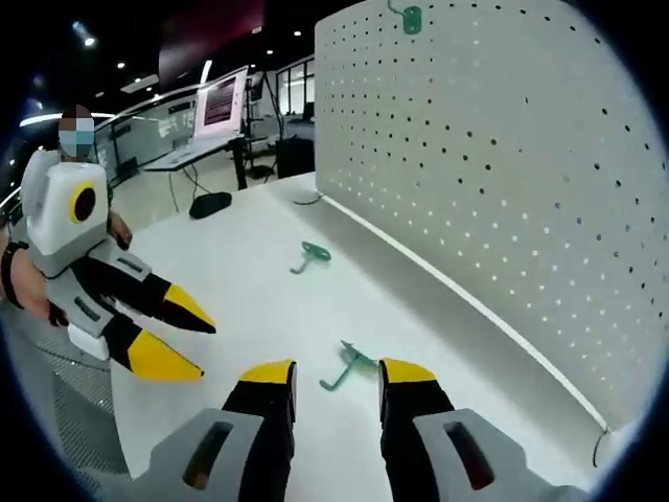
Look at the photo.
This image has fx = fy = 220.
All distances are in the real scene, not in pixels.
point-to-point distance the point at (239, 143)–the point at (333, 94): 16.5 inches
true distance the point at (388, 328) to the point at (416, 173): 7.0 inches
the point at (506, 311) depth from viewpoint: 7.4 inches
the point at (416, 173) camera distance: 9.2 inches
